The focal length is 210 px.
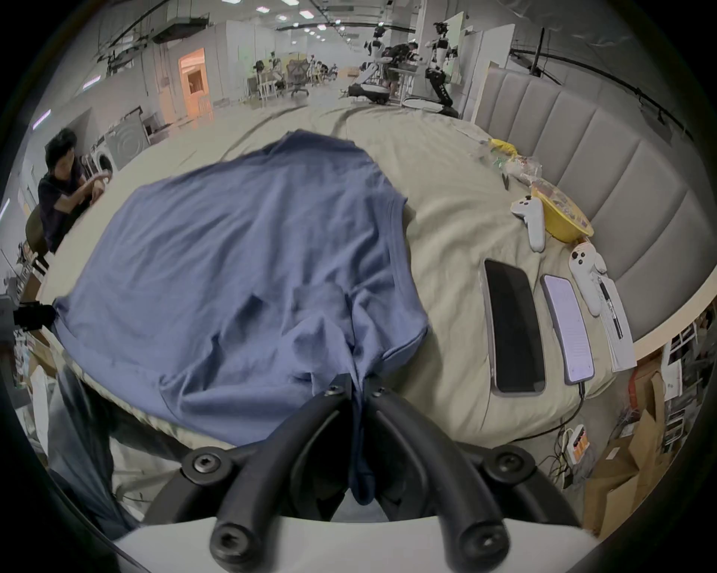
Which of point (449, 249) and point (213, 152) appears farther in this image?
point (213, 152)

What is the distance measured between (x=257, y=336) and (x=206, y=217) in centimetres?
22.9

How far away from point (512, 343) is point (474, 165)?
45.1cm

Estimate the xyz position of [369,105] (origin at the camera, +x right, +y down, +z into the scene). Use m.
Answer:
(0.047, -0.817, 0.724)

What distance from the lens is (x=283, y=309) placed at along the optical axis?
0.612ft

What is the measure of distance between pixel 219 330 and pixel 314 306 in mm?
96

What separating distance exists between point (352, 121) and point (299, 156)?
1.104 ft

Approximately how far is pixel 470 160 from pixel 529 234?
10.58 inches

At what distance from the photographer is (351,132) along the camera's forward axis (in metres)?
0.46

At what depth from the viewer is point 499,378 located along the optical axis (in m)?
0.16

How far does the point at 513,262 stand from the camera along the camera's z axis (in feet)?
0.83

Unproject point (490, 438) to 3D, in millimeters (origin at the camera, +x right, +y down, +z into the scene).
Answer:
(121, 139, 136)

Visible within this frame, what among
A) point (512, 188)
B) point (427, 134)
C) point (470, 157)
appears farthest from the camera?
point (427, 134)

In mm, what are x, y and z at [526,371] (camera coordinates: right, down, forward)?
(175, 88, 163)

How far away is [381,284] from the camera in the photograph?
21.1cm

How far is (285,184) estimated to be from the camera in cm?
29.8

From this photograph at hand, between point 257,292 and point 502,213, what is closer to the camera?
point 257,292

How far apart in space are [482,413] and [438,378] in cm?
5.7

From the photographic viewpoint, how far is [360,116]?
1.905 feet

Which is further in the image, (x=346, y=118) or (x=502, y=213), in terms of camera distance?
(x=346, y=118)

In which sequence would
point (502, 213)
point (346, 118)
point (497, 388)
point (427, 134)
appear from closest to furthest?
point (497, 388), point (502, 213), point (427, 134), point (346, 118)

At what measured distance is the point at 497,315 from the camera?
196 mm

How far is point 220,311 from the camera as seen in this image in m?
0.18
